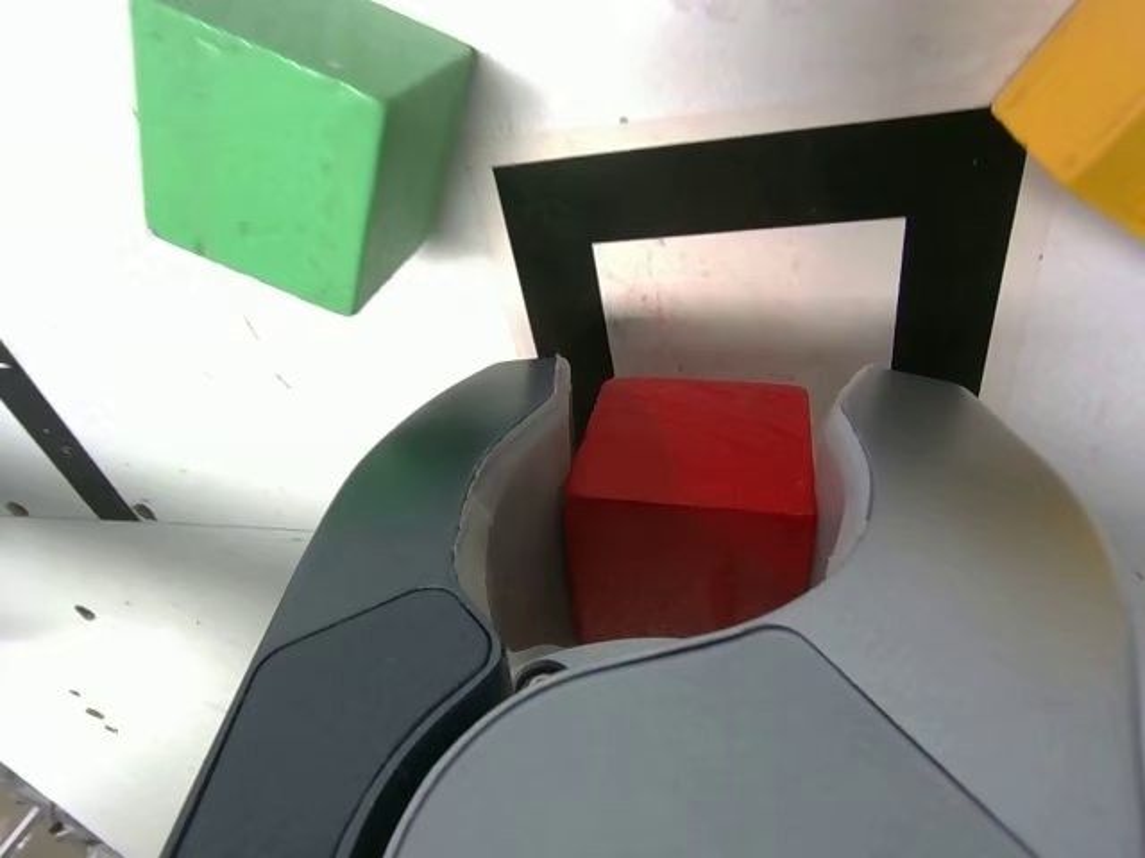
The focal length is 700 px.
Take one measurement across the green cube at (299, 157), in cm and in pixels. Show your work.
Physical size ≈ 5.3 cm
Edges: (142, 157), (449, 157)
Size in pixels = 449 − 142 = 307 px
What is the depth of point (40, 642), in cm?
34.4
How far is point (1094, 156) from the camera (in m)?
0.08
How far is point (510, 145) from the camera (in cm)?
13.9
